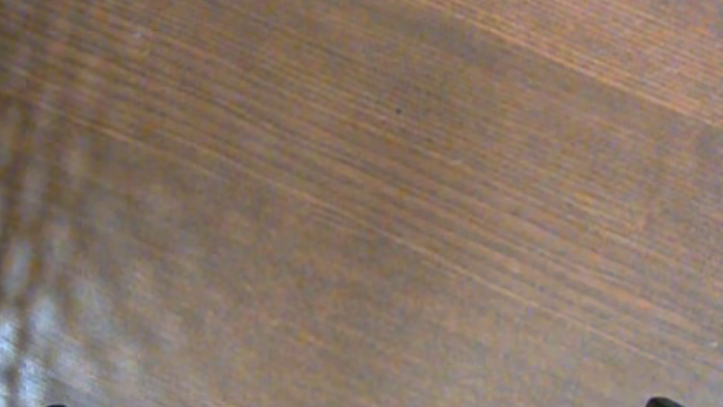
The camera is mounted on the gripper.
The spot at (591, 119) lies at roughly 24.7 centimetres from the camera.
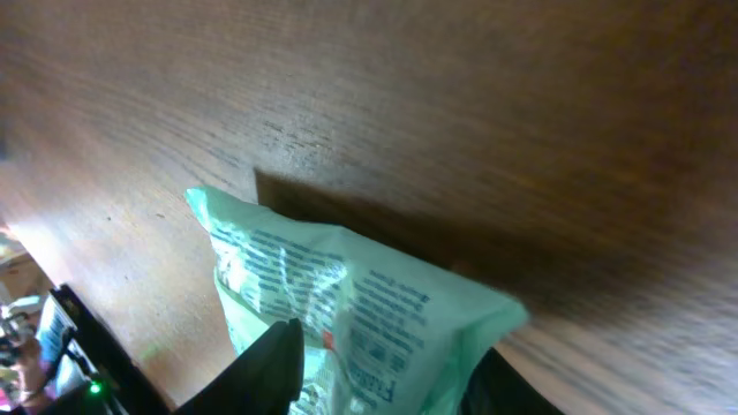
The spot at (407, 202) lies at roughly 10.6 centimetres from the camera.
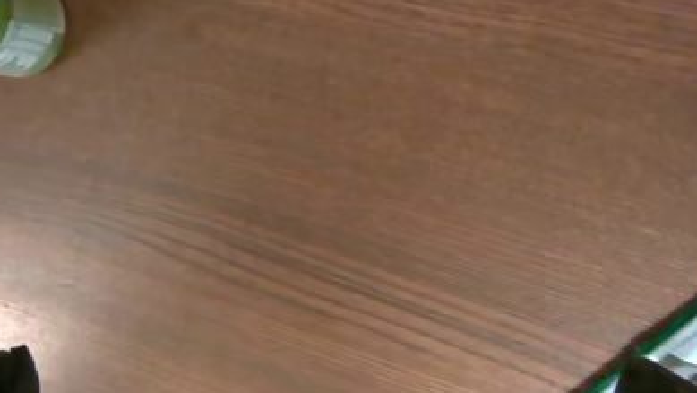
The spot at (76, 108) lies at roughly 36.2 centimetres from the camera.
